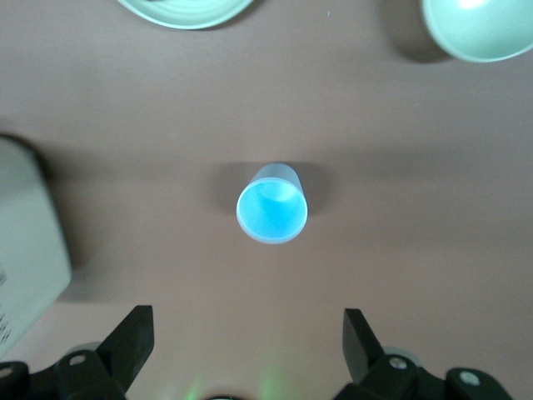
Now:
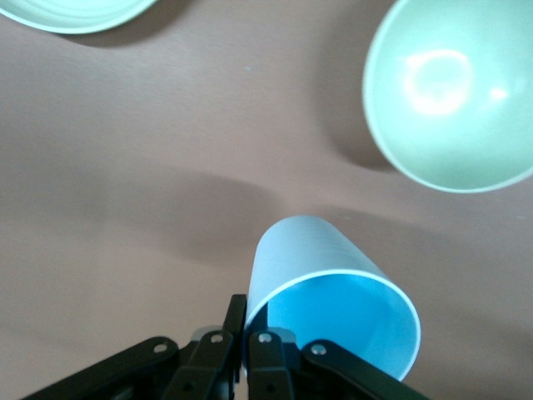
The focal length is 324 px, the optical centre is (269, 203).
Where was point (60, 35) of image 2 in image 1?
[192, 30]
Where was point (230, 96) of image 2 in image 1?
[319, 37]
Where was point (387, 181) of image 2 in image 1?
[446, 67]
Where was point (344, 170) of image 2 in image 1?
[412, 68]
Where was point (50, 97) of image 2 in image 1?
[193, 77]
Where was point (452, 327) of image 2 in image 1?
[514, 165]
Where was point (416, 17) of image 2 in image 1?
out of view
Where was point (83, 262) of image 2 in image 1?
[238, 187]
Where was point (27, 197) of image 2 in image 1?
[192, 152]
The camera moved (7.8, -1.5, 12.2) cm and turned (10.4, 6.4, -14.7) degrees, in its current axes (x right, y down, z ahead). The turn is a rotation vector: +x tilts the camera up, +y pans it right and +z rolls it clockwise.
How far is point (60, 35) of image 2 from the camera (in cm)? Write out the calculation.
Match in image 1: (192, 30)
Lens distortion: small
Corrected for the turn = (192, 30) rotated by (-10.4, -6.4, 14.7) degrees = (198, 79)
Shift in x = 198 - 60 = 138 px
Pixels from centre = 198 - 269 = -71 px
Depth = (focal length * move right - pixels from centre * move ahead) / shift = (324 * 7.8 - (-71) * 12.2) / 138 = (2527.2 - (-866.2)) / 138 = 3393.4 / 138 = 24.6 cm
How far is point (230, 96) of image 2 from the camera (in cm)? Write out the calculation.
Match in image 1: (319, 37)
Lens distortion: small
Corrected for the turn = (319, 37) rotated by (-10.4, -6.4, 14.7) degrees = (310, 119)
Shift in x = 310 - 230 = 80 px
Pixels from centre = 310 - 269 = 41 px
Depth = (focal length * move right - pixels from centre * move ahead) / shift = (324 * 7.8 - 41 * 12.2) / 80 = (2527.2 - 500.2) / 80 = 2027 / 80 = 25.3 cm
